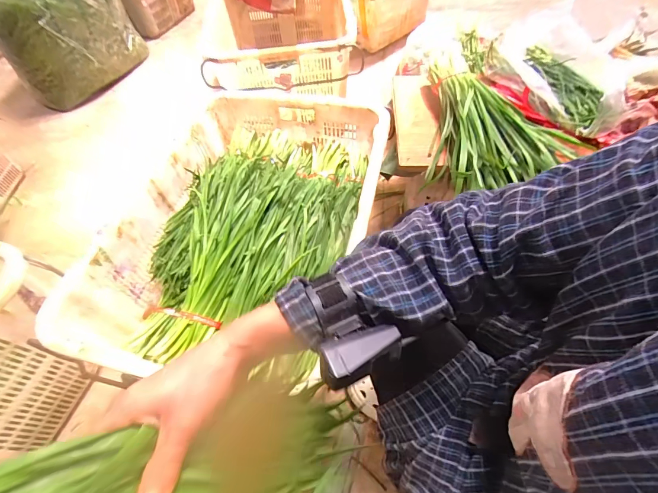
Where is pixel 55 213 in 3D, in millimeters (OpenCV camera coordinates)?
(-884, -107, 1117)

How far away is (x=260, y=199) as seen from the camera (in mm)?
717

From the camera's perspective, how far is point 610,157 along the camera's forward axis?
224 mm

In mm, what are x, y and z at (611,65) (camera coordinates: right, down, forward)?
(869, -555, 1043)

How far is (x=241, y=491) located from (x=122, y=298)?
21.09 inches

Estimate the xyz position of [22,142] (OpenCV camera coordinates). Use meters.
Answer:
(-1.362, -0.461, 1.543)

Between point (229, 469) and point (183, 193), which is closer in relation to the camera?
point (229, 469)

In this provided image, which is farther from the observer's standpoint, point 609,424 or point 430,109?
point 430,109

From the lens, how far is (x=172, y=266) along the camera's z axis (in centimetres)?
73.9

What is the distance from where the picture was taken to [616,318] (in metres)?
0.20

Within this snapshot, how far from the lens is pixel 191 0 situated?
2.19 m

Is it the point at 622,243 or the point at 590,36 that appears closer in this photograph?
the point at 622,243

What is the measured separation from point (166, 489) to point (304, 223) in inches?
20.42

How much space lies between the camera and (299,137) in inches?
35.90

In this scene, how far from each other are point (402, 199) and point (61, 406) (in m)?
1.00

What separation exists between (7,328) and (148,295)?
0.760 feet

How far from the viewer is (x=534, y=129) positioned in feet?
2.31

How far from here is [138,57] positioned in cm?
180.6

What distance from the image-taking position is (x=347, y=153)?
2.884 ft

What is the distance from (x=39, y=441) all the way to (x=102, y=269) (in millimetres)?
387

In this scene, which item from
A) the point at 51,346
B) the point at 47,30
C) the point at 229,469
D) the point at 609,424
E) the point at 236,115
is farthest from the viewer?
the point at 47,30

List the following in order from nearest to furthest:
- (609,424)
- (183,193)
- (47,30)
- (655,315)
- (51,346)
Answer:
(609,424) < (655,315) < (51,346) < (183,193) < (47,30)

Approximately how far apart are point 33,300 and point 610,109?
115.2 cm
